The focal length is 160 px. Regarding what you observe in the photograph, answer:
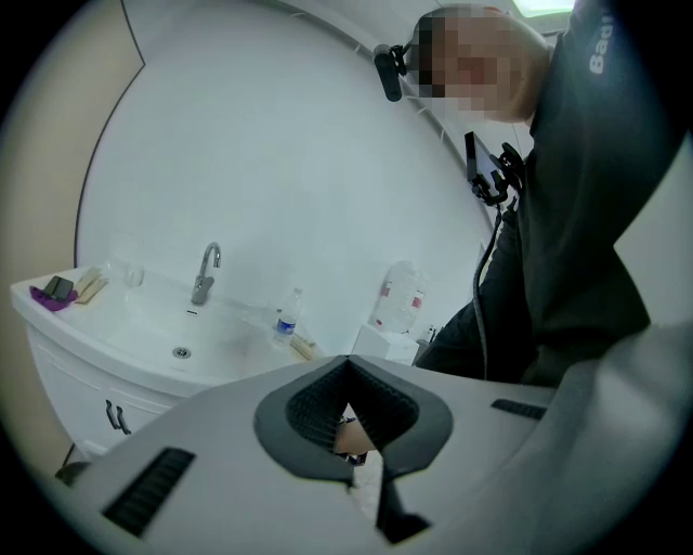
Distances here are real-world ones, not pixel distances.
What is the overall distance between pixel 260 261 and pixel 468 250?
90.68 inches

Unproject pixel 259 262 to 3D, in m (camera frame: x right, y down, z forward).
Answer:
(-0.396, -0.067, 0.686)

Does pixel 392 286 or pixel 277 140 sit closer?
pixel 277 140

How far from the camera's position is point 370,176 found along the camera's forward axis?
2.959 ft

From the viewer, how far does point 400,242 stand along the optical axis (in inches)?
44.09

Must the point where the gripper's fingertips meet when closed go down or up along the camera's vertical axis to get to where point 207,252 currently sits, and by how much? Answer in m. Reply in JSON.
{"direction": "up", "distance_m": 0.149}

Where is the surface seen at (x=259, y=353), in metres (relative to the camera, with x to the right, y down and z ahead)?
(-0.335, 0.293, 0.550)

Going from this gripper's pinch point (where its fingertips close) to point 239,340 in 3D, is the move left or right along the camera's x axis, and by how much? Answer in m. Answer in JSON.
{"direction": "left", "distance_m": 0.437}

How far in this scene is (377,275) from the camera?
106.1cm

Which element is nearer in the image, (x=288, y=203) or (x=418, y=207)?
(x=288, y=203)

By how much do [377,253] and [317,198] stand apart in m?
0.491

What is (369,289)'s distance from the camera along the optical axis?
1.050 metres

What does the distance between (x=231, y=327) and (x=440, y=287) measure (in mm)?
1729

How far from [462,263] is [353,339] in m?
1.696

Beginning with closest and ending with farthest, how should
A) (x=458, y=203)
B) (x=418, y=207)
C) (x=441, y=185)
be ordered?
(x=418, y=207) < (x=441, y=185) < (x=458, y=203)

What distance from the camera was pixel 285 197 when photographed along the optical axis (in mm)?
688

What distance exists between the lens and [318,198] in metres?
0.771

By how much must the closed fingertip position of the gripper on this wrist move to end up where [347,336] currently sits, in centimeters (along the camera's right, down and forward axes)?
(-0.7, 32.9, 91.2)

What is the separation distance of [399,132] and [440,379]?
1476mm

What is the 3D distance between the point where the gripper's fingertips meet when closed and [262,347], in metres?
0.595

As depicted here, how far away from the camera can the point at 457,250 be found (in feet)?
5.390

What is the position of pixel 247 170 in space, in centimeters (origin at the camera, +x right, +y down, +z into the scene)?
(-43.3, -46.6, 57.3)

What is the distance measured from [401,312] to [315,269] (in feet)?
1.841

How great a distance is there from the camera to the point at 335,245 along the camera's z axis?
2.848 feet

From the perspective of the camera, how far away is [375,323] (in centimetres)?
103.7

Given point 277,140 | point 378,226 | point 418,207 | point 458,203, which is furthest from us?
point 458,203

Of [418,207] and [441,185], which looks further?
[441,185]
